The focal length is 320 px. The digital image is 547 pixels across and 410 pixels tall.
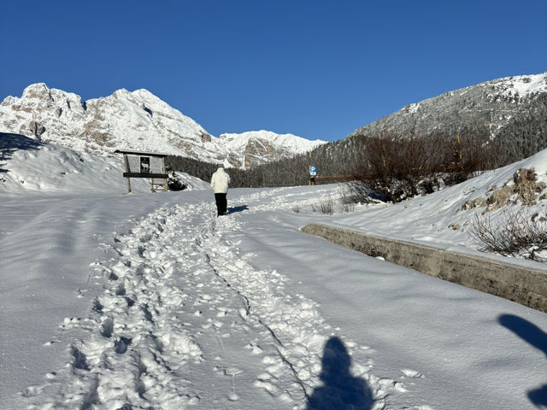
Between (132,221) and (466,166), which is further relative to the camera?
(466,166)

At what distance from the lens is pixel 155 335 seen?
8.86ft

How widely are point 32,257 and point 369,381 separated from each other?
4.46 meters

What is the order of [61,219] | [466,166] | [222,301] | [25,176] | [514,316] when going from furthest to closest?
1. [25,176]
2. [466,166]
3. [61,219]
4. [222,301]
5. [514,316]

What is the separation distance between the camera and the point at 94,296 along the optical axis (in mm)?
3312

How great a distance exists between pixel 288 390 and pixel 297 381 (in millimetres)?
111

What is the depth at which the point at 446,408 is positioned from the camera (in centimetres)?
185

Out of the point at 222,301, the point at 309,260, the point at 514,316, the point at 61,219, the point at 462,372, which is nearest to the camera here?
the point at 462,372

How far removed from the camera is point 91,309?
3006 mm

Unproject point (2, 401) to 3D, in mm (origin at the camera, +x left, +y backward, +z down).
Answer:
(1529, -1813, 1109)

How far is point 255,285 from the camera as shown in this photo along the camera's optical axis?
3967mm

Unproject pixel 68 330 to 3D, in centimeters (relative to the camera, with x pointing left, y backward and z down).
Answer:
(166, -259, 101)

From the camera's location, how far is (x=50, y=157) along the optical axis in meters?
24.3

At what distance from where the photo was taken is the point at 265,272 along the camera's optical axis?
14.6ft

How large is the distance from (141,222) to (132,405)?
623cm

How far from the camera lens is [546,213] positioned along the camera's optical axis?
16.5 ft

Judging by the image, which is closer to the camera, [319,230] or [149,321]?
[149,321]

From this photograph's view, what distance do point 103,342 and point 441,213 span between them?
7.10 meters

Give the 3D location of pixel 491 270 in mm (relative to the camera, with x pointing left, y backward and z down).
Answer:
(-2230, -3275, 668)

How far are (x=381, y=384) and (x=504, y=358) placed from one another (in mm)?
881

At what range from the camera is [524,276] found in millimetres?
2984

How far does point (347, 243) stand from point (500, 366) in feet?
12.6

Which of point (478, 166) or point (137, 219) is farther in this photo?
point (478, 166)
